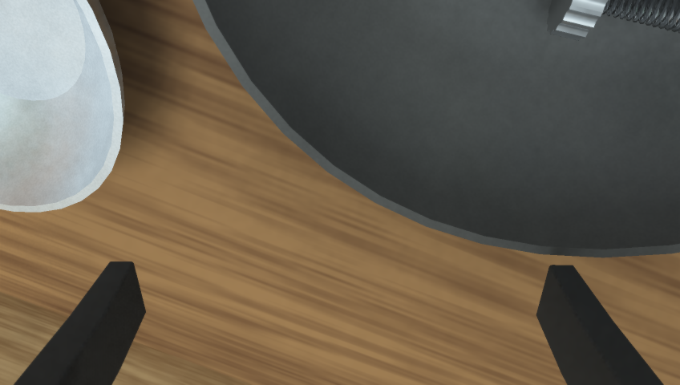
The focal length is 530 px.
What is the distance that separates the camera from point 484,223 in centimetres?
14.6

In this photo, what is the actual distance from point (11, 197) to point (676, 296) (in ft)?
0.842

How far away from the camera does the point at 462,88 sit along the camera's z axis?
0.509 ft

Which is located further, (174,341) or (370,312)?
(174,341)

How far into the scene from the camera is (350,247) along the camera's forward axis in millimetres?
226

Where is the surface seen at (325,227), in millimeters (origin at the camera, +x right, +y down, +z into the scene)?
(-6, 15, 222)

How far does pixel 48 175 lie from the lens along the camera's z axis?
0.666 feet

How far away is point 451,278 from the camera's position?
0.225 meters

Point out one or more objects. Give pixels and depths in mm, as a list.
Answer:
- bolt (588, 11): 121 mm

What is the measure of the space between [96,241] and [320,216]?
0.120 meters

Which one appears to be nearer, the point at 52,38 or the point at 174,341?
the point at 52,38

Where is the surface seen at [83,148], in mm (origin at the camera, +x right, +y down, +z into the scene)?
(-94, -16, 197)

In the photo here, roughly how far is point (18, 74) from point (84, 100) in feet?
0.097

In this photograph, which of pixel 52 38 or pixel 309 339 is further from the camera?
pixel 309 339

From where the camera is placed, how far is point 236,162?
8.29 inches

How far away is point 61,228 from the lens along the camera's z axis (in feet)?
0.857

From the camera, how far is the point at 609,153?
0.148 m

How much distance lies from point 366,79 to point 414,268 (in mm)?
102
